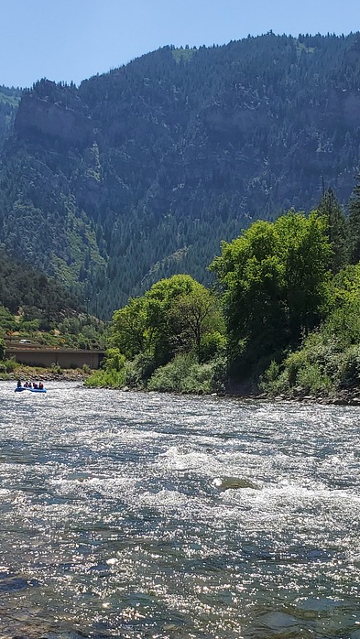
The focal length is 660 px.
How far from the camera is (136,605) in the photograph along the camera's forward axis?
8216mm

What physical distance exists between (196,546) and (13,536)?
3225 mm

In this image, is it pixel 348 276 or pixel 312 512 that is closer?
pixel 312 512

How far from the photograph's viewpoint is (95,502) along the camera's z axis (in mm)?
14053

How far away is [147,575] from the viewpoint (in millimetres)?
9320

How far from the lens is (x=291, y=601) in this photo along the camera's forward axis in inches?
330

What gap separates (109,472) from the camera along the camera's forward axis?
58.3 feet

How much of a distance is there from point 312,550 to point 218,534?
1762mm

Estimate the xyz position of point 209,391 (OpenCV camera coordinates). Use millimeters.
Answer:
(2729, 6894, 62374)

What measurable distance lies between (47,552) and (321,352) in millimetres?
44082

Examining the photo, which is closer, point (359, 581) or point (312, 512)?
point (359, 581)

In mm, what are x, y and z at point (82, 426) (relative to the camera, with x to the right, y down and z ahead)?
(-4674, 5168, 31339)

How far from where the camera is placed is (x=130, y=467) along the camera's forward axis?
737 inches

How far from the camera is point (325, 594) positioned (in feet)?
28.4

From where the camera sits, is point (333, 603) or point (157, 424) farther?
point (157, 424)

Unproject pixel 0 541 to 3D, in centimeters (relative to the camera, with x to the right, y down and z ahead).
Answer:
(-304, 377, 1077)

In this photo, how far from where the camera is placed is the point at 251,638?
23.9ft

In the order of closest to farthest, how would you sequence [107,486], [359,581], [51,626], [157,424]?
[51,626], [359,581], [107,486], [157,424]

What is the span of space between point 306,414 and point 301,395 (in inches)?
499

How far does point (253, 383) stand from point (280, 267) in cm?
1197

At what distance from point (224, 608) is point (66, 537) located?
13.1 ft

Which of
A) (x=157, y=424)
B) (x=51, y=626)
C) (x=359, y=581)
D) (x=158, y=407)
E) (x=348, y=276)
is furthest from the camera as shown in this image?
(x=348, y=276)

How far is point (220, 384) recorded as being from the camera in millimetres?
62630
